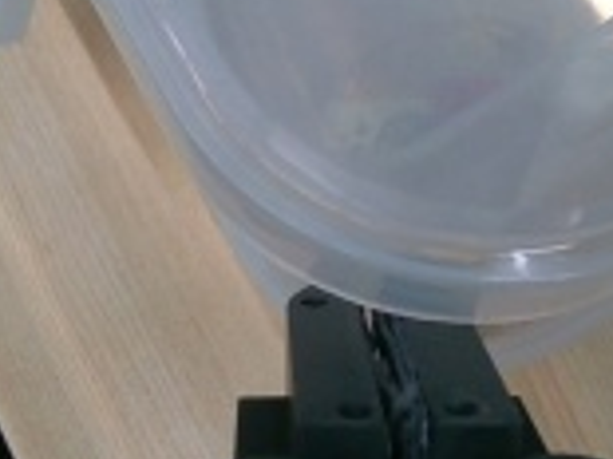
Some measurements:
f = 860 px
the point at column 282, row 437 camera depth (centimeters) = 8.7
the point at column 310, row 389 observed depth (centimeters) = 8.5
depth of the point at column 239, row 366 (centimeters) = 22.9
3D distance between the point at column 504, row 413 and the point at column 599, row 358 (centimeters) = 14.7
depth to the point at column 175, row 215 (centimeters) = 24.2
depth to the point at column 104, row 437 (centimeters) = 23.0
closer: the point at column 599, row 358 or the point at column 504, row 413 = point at column 504, row 413
